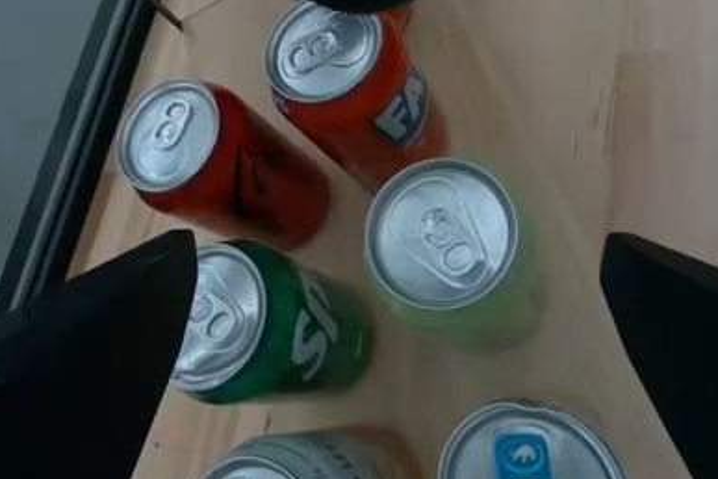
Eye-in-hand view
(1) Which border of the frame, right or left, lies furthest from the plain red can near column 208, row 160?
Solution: Right
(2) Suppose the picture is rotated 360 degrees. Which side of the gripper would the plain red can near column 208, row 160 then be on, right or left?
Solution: Left
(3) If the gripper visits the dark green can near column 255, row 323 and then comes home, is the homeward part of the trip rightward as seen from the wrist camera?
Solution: Yes
